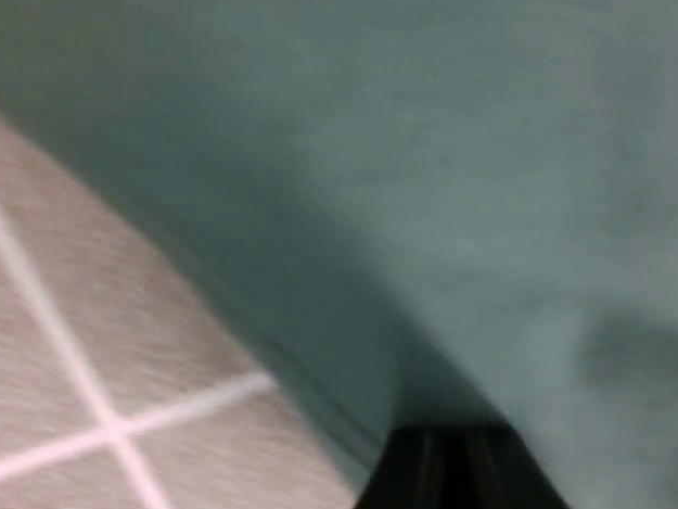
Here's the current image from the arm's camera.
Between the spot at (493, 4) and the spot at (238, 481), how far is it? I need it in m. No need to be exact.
As the crow flies, the spot at (238, 481) to the spot at (493, 4) is 0.07 metres.
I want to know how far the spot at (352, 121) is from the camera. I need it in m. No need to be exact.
The spot at (352, 121) has a depth from the camera of 0.11 metres.
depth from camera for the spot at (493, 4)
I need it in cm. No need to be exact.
In this image, the depth of the spot at (493, 4) is roughly 11 centimetres.
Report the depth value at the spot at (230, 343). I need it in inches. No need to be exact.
From the lens, the spot at (230, 343) is about 5 inches away.
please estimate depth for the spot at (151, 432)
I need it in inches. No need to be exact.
The distance from the camera to the spot at (151, 432) is 5 inches.
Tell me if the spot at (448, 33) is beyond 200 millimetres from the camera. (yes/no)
no
